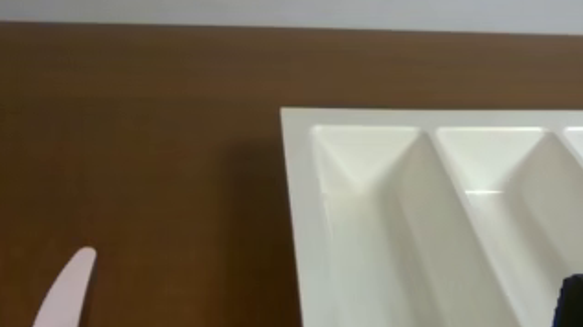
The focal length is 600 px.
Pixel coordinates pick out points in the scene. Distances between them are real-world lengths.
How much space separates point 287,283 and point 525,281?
0.133 m

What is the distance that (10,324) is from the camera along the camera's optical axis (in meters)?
0.294

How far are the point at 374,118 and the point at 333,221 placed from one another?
70 mm

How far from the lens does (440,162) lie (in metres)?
0.359

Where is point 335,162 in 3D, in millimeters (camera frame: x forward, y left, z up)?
(384, -28, 1)

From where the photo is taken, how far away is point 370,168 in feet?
1.271

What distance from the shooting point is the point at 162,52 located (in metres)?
0.540

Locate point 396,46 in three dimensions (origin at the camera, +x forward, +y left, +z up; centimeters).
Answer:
(58.0, -10.2, 11.5)

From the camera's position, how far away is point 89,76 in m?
0.497

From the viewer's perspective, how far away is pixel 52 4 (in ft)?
1.890

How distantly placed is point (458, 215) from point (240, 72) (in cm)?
25.9

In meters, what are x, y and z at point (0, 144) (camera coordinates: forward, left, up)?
(0.411, 0.203, 0.014)

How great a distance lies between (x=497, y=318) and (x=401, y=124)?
0.468 ft

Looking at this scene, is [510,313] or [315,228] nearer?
[510,313]

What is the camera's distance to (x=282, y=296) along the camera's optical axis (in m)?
0.320

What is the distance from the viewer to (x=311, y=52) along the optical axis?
21.96 inches

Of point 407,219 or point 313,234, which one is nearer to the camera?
point 313,234

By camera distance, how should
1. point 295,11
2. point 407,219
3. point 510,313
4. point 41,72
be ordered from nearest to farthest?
point 510,313, point 407,219, point 41,72, point 295,11

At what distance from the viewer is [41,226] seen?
34.9cm

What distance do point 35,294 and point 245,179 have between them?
145 mm

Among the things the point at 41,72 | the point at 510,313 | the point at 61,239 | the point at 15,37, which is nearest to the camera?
the point at 510,313

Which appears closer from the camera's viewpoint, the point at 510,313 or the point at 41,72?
the point at 510,313

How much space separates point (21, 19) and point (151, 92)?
0.208 meters
